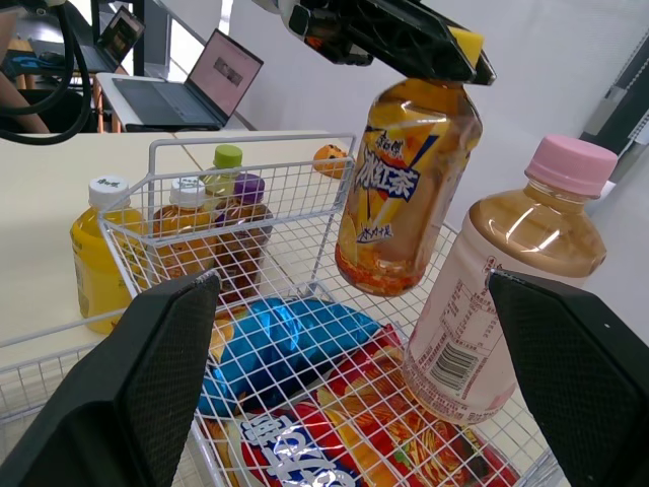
[request] How far away from the viewer does pixel [377, 435] sit (centimeters)?
[reply] 26.7 centimetres
[request] Hey, which is nearer the camera, pixel [205, 252] or pixel [359, 213]?
[reply] pixel [359, 213]
[request] Which one is less deep in the scene, pixel [360, 240] or pixel [101, 355]?
[reply] pixel [101, 355]
[request] how far away is pixel [423, 81] from the camera in this shot
Answer in centimeters.
[reply] 18.6 centimetres
